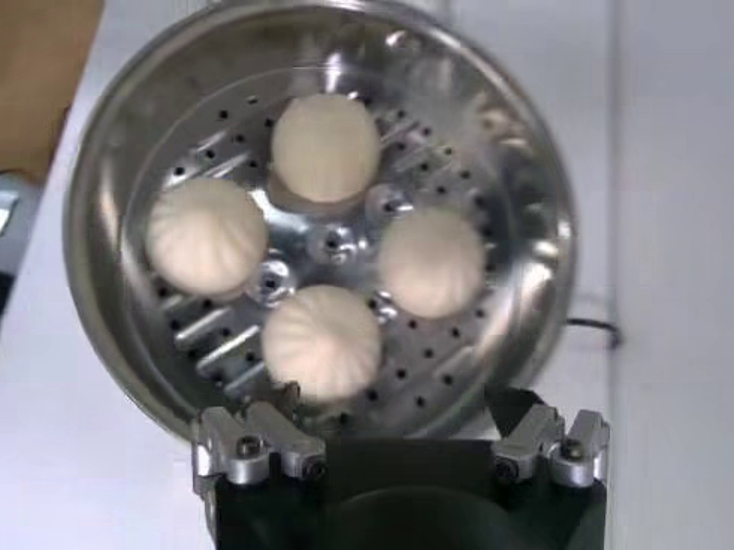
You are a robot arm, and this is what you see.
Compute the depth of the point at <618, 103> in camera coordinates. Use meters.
Somewhere near 0.596 m.
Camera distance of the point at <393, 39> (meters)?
Roughly 0.344 m.
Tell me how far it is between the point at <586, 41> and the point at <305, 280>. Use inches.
Best guess: 20.3 in.
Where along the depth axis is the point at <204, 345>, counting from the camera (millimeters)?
Its depth is about 325 mm.
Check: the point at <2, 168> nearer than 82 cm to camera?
No.
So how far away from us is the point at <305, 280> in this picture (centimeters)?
Looks like 34.5 cm.
